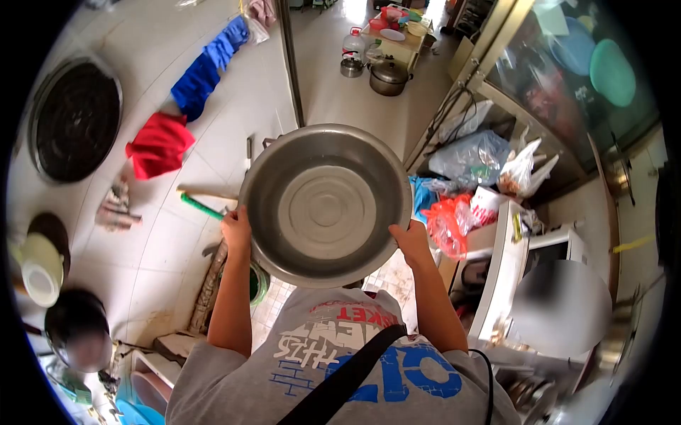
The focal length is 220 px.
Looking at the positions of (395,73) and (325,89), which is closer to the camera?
(395,73)

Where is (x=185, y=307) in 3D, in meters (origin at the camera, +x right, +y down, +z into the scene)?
(-0.830, 0.484, 0.871)

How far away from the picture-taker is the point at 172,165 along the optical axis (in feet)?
1.791

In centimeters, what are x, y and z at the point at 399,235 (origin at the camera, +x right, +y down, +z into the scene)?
(12.3, 3.8, 44.4)

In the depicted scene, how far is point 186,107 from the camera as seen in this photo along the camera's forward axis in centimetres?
48.8

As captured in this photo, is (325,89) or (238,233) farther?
(325,89)

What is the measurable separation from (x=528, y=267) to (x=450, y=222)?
1.859 feet

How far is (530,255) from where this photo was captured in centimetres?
67.3

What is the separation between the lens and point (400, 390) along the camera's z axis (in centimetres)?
17.4

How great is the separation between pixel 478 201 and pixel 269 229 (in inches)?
40.82

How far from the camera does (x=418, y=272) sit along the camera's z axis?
1.364 ft

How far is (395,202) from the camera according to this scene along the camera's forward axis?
0.518 m

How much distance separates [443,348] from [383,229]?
33.8 cm

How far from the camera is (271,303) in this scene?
51.00 inches

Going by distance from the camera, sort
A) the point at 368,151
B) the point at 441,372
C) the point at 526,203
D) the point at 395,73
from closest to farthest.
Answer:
the point at 441,372 → the point at 368,151 → the point at 526,203 → the point at 395,73

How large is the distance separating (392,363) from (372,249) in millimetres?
344

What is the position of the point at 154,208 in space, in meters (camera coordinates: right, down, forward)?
(-0.636, -0.029, 0.546)

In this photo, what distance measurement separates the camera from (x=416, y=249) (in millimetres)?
417

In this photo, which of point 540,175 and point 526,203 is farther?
point 526,203

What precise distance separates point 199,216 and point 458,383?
1038 millimetres

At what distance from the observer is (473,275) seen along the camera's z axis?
0.942 m

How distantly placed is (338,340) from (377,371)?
89mm

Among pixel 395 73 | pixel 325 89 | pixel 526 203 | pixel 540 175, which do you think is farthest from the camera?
pixel 325 89
